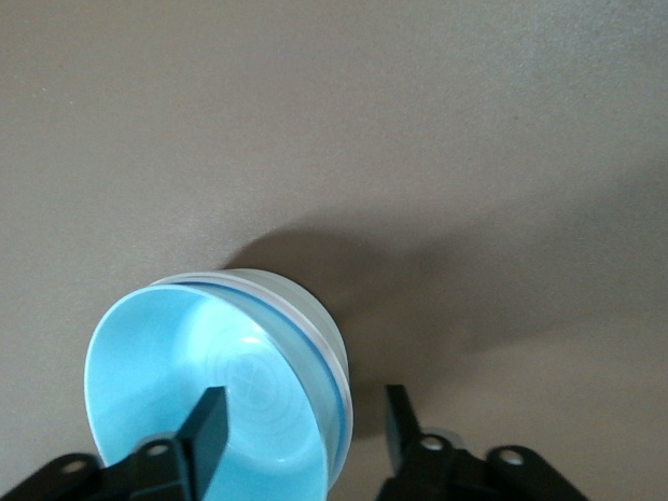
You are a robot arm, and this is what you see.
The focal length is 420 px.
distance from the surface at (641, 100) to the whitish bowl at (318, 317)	15.5cm.
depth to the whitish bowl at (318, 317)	18.8cm.
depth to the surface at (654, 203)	16.4cm.
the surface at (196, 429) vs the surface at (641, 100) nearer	The surface at (196, 429).
